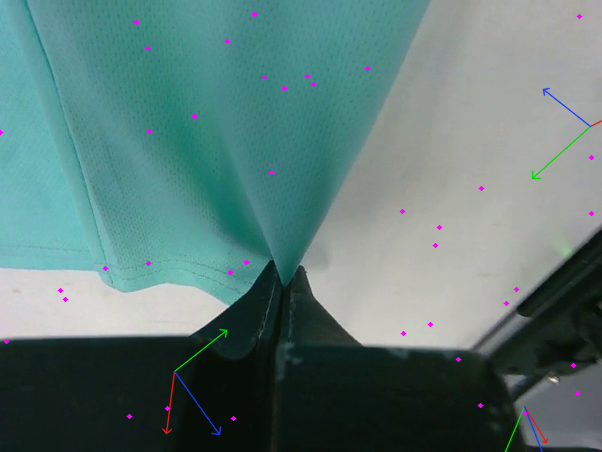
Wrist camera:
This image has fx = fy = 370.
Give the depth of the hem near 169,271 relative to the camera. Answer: 0.178 m from the camera.
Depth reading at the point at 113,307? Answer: The point at 113,307 sits about 0.203 m away.
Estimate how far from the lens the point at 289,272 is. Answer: 0.129 m or so.
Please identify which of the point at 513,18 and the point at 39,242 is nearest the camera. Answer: The point at 513,18, I think.
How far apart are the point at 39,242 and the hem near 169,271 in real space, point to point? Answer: approx 0.058 m
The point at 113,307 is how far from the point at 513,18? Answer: That's roughly 0.217 m.
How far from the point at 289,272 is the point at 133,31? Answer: It's about 0.087 m.
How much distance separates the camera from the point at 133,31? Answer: Roughly 0.104 m.
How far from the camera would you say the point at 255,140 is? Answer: 0.127 m, roughly.
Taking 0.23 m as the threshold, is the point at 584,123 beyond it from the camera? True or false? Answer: false
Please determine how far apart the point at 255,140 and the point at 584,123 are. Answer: Close to 0.115 m.
